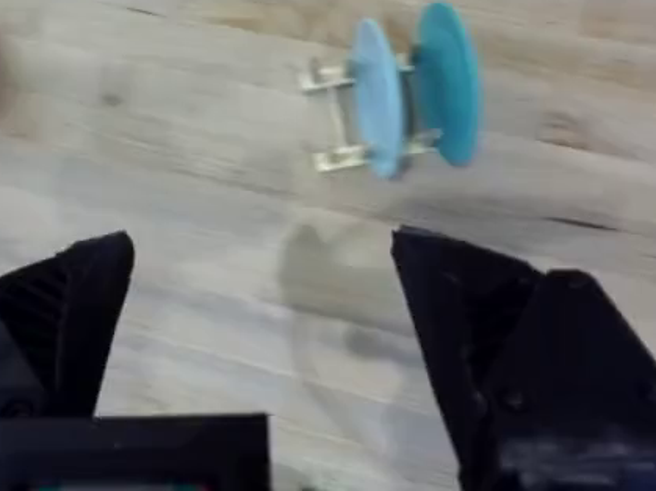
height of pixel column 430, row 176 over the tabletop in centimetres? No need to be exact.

Approx. 0 cm.

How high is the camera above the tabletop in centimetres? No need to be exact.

Approx. 49 cm.

